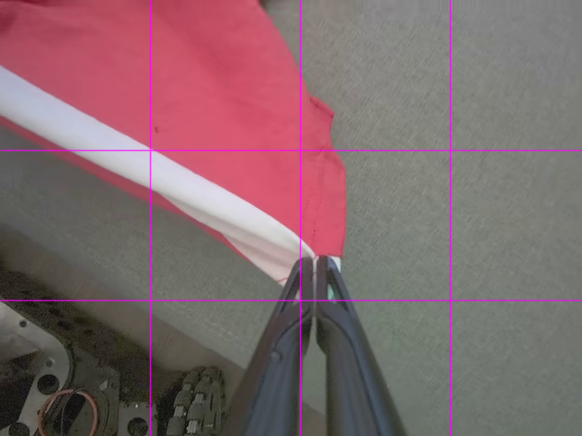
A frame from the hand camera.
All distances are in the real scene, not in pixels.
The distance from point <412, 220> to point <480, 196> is 5.6 cm.
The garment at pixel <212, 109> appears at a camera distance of 20.0 cm.
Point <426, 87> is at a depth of 22.3 cm.
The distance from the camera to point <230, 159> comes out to 19.1 cm.
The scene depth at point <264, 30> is 19.8 cm.
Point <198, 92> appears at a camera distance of 20.1 cm.
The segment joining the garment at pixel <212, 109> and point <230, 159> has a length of 3.6 cm.
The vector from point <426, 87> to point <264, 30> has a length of 12.2 cm.
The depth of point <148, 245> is 21.7 cm.
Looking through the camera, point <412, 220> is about 20.7 cm away.
